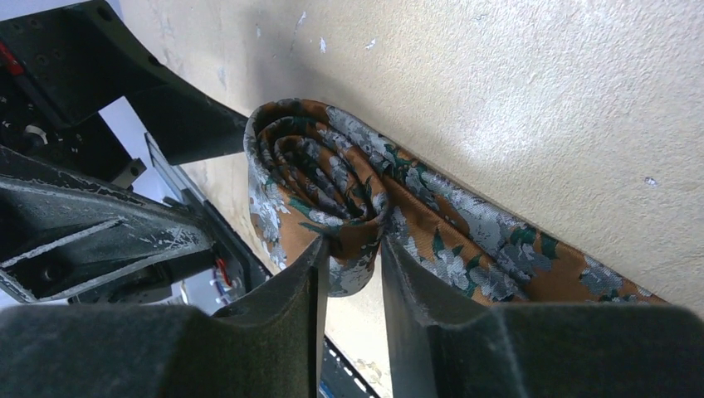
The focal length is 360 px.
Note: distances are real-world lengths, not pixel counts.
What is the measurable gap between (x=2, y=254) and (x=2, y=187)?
3.4 centimetres

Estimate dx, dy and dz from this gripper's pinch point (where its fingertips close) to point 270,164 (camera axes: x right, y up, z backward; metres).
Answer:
(-0.039, 0.034, -0.015)

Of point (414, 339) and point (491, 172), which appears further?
point (491, 172)

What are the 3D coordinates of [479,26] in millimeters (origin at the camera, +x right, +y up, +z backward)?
(40, 60, -120)

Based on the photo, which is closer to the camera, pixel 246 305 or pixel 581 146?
pixel 246 305

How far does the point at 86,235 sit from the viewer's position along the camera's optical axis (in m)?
0.146

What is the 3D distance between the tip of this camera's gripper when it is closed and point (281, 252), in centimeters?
3.9

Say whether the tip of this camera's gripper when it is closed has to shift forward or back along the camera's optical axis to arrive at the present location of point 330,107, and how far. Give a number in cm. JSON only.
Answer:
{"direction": "forward", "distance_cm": 3.8}

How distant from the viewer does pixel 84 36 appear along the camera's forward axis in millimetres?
196

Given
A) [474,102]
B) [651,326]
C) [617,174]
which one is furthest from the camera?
[474,102]

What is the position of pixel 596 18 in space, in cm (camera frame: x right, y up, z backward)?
(6.3, 5.0, -9.5)

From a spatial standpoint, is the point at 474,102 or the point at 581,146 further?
the point at 474,102

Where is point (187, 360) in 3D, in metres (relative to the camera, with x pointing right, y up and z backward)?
(-0.016, -0.015, -0.034)

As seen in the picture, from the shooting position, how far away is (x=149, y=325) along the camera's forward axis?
3.3 cm

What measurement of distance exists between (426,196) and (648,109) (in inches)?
3.20

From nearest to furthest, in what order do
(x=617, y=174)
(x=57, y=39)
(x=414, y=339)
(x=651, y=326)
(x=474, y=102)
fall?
(x=651, y=326) < (x=414, y=339) < (x=617, y=174) < (x=474, y=102) < (x=57, y=39)

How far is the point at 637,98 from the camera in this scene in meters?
0.094

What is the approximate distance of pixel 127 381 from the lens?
3.0 centimetres

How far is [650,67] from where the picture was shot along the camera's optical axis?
0.090 metres

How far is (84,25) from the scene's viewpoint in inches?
7.59

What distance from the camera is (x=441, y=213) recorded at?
0.503 ft

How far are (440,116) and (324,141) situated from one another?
0.066m

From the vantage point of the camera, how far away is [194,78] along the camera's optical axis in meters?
0.353

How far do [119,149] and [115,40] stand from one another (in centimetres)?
6.5

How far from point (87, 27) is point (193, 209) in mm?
329

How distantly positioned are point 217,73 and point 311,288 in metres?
0.275

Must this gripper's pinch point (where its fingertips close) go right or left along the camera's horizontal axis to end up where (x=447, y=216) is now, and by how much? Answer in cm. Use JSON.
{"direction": "right", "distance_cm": 3.9}
